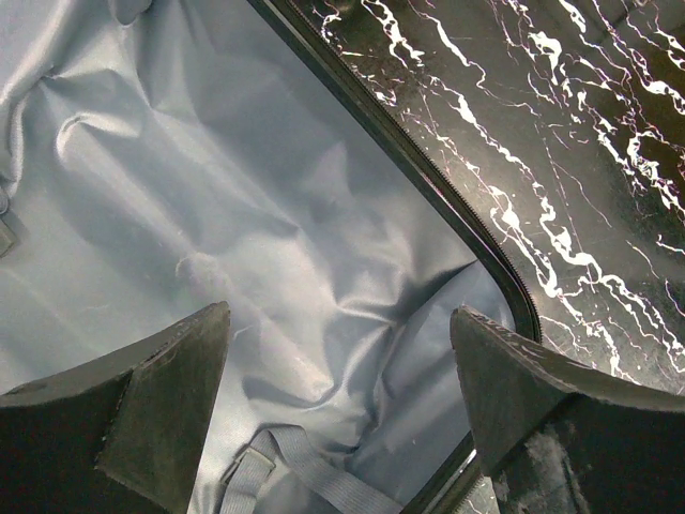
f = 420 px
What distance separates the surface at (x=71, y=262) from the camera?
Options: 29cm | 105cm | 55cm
29cm

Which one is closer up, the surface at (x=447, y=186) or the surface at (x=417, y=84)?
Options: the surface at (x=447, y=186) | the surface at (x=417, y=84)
the surface at (x=447, y=186)

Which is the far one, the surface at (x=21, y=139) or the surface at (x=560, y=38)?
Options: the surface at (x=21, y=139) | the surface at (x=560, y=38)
the surface at (x=560, y=38)

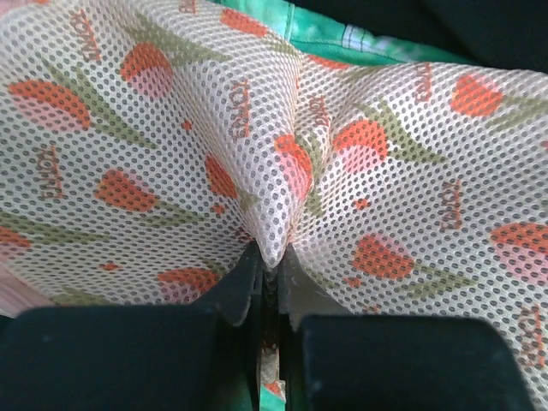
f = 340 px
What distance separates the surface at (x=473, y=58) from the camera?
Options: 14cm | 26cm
14cm

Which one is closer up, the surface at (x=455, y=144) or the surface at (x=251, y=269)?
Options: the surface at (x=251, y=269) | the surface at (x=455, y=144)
the surface at (x=251, y=269)

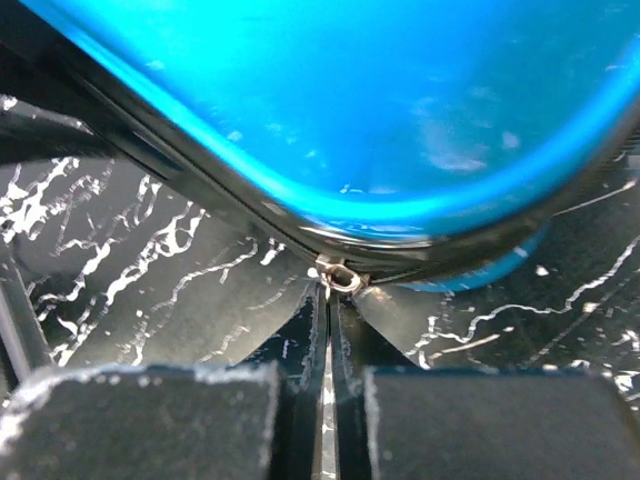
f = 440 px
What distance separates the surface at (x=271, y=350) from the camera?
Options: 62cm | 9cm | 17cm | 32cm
9cm

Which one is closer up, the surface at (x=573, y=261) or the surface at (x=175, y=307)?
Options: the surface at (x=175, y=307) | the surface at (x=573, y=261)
the surface at (x=573, y=261)

